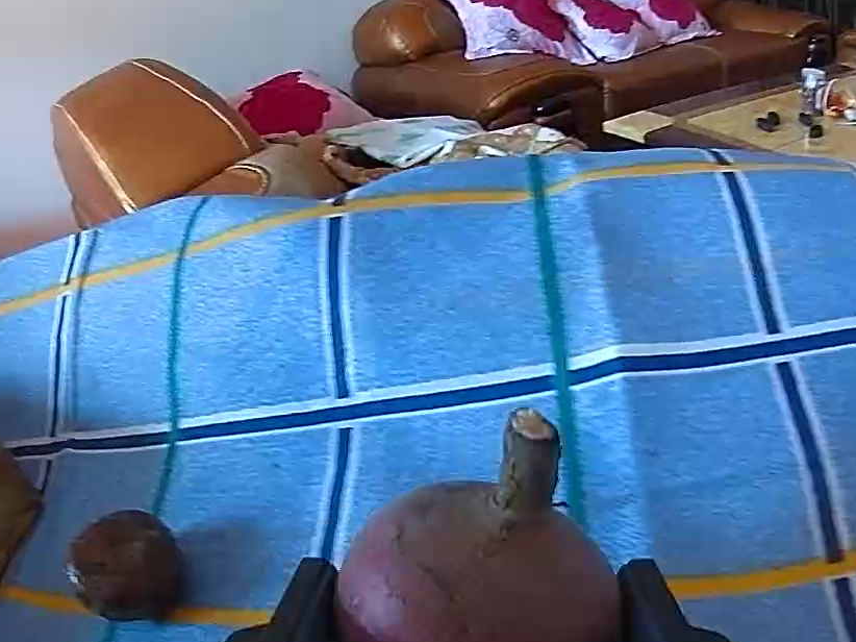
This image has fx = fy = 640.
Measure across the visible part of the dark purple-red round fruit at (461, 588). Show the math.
Actual size ~ 4.6 cm
Opposite edges: (336, 605), (611, 568)
Size in pixels = sqrt((611 - 336)**2 + (605 - 568)**2) = 277 px
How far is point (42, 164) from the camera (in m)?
1.820
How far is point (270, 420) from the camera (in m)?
0.233
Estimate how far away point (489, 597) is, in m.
0.093
